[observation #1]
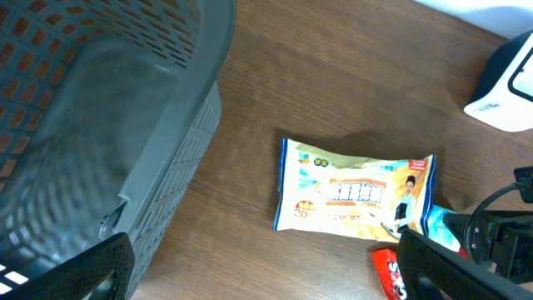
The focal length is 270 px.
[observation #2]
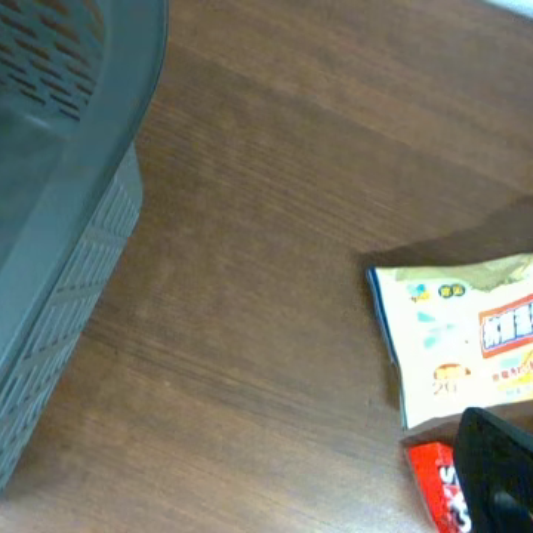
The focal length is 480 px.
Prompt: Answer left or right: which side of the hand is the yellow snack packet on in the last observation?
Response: right

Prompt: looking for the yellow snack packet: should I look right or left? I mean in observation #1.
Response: right

